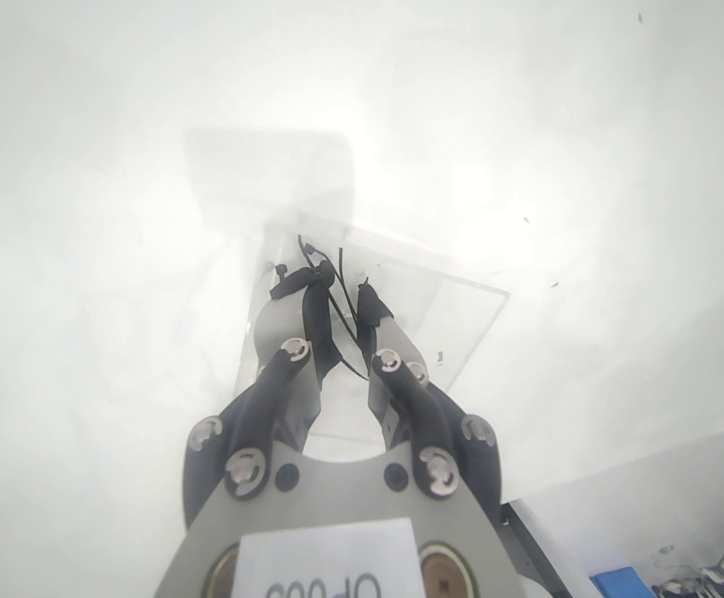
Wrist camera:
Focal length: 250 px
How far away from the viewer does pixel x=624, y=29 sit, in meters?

0.099

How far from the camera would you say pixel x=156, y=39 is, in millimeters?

89

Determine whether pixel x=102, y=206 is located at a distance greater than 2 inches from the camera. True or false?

True

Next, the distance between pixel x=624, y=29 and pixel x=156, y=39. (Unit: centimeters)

17.8

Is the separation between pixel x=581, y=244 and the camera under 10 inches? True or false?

True

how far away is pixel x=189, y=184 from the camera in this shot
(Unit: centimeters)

10.8

